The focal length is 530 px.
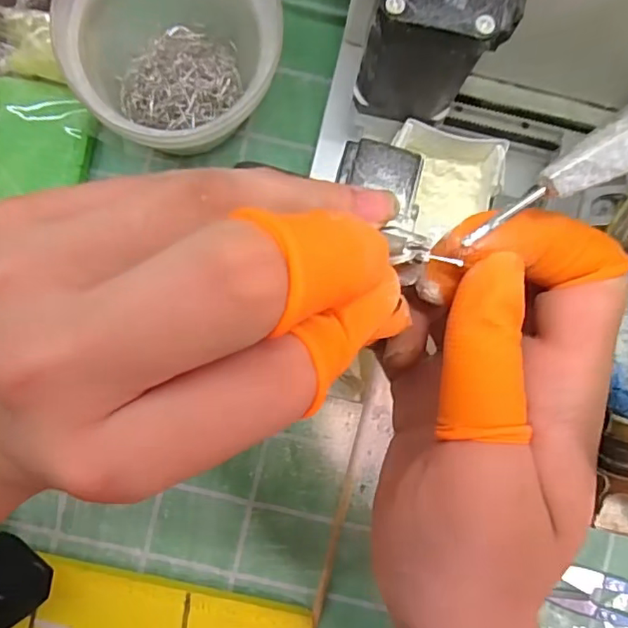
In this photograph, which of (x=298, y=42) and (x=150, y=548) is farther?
(x=298, y=42)

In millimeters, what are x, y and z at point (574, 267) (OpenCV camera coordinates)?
(71, -11, 156)

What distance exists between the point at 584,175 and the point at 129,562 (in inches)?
10.11

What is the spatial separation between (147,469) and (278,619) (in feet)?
0.618

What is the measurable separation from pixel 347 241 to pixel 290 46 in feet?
0.801

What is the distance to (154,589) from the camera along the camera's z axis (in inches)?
9.65

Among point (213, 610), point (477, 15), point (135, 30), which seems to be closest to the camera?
point (477, 15)

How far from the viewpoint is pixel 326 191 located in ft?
0.451

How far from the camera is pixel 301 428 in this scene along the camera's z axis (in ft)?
0.912

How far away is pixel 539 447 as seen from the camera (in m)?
0.142

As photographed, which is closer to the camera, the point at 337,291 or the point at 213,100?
the point at 337,291

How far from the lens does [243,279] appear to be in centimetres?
8.9

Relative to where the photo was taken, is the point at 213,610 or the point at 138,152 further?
the point at 138,152

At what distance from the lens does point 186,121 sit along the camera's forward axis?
0.871ft

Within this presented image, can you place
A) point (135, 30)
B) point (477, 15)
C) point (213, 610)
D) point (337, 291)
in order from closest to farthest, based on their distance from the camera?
point (337, 291)
point (477, 15)
point (213, 610)
point (135, 30)

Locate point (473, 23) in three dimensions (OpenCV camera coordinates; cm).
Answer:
(5.2, -9.5, 19.7)

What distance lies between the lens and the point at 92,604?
238 millimetres

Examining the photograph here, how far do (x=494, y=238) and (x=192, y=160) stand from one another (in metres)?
0.197

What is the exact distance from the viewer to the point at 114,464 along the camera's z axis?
0.342ft

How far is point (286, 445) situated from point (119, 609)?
11.6 cm

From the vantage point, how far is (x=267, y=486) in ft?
0.889

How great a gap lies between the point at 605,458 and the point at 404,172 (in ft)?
0.331

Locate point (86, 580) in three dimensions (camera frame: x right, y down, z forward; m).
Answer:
(-0.113, 0.131, 0.239)
